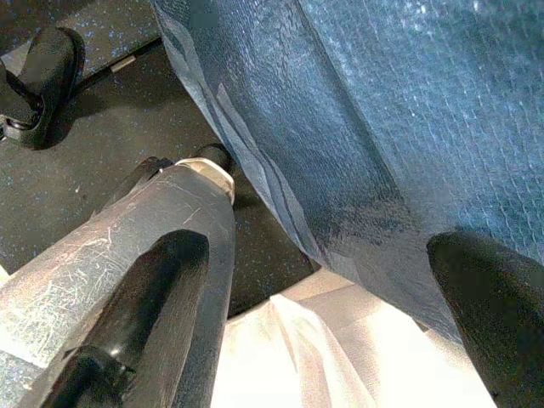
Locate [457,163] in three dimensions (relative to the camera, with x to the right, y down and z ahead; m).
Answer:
(0.046, -0.009, 0.086)

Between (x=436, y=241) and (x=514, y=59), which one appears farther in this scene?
(x=436, y=241)

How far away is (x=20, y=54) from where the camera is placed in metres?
0.546

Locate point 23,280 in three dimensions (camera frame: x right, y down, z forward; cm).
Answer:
(-6.8, 2.2, 9.3)

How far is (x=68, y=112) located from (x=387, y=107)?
0.610 meters

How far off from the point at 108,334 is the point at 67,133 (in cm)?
61.8

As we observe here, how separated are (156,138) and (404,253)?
1.733 ft

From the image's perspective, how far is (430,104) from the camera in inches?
3.21

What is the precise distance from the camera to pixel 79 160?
23.03 inches

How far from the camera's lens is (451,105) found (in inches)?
3.07

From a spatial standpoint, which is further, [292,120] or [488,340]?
[292,120]

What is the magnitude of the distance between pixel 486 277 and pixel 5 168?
2.337 ft

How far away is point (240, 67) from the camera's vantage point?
161mm

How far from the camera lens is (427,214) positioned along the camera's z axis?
4.24 inches

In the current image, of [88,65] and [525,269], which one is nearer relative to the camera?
[525,269]

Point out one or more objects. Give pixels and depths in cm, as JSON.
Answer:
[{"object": "black shoe", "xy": [37, 71], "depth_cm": 51.5}]

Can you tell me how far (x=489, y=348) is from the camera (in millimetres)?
76

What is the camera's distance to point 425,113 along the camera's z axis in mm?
84
